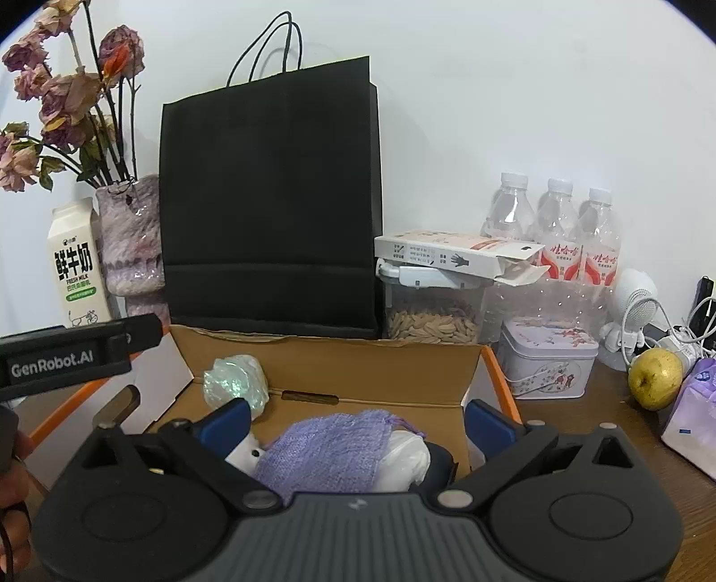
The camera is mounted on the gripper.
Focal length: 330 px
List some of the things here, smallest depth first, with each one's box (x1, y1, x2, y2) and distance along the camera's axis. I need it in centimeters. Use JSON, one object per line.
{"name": "crumpled plastic wrap", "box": [372, 430, 430, 492], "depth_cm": 15.8}
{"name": "white cardboard box", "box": [375, 230, 548, 286], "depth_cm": 26.0}
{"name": "crumpled plastic wrap", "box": [203, 355, 269, 419], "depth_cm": 26.4}
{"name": "black paper bag", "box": [160, 57, 384, 338], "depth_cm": 30.0}
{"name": "open cardboard box", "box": [149, 326, 519, 476], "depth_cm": 30.3}
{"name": "white handheld fan", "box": [600, 268, 657, 355], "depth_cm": 32.1}
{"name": "clear plastic bottle", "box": [576, 188, 621, 287], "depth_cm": 32.7}
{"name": "clear plastic food container", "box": [377, 259, 492, 344], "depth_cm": 33.4}
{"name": "flower vase", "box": [96, 174, 169, 325], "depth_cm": 33.7}
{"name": "clear plastic bottle", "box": [528, 179, 582, 281], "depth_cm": 34.6}
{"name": "clear plastic bottle", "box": [481, 172, 535, 240], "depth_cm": 34.7}
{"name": "crumpled plastic wrap", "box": [479, 277, 613, 344], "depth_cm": 35.0}

